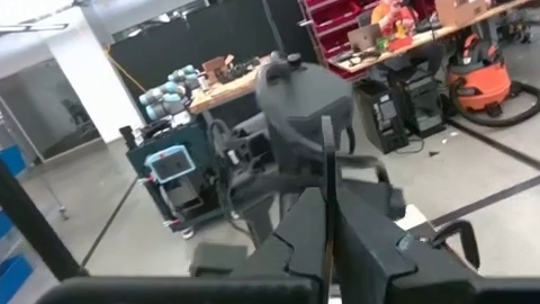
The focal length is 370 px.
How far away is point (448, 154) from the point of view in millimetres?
2689

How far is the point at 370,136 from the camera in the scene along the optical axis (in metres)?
3.284

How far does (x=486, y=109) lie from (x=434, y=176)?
0.929 m

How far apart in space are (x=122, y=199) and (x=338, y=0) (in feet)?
11.608

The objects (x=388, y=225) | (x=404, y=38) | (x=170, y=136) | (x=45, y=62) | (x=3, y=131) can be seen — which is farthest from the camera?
(x=45, y=62)

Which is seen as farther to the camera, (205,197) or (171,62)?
(171,62)

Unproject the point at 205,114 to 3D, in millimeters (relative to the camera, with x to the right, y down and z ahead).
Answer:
(-505, -298, 2885)

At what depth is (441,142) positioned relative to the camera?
2870 mm

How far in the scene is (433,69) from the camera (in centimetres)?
295.9

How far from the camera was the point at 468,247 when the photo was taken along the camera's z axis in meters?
0.801

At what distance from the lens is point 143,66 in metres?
4.805

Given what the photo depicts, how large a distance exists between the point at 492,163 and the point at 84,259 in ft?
11.458

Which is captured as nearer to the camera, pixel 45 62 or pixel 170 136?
pixel 170 136

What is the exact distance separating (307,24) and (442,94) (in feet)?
6.445

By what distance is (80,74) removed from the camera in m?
5.331

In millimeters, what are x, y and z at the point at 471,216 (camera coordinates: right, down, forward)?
(1169, 375, 2044)

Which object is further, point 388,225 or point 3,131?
point 3,131

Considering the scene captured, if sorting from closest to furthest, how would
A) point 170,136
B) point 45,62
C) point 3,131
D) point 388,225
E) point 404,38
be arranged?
1. point 388,225
2. point 170,136
3. point 404,38
4. point 3,131
5. point 45,62

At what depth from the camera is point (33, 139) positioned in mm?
5484

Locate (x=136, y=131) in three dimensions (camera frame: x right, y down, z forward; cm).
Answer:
(-104.3, -16.5, 290.6)

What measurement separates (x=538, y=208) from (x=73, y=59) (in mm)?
5678

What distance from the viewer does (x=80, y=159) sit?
5728 mm

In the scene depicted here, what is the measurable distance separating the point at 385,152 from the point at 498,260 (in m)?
1.460
